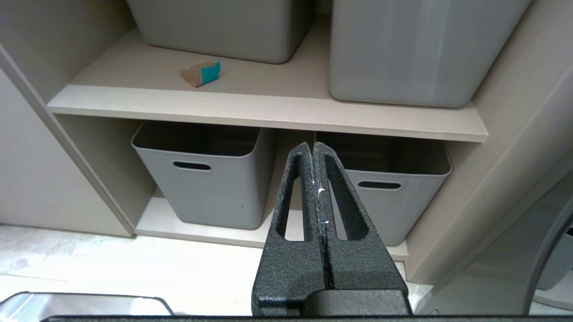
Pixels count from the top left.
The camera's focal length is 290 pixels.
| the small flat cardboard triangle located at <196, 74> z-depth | 0.519m |
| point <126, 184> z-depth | 0.711m |
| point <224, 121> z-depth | 0.468m |
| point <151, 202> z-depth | 0.825m |
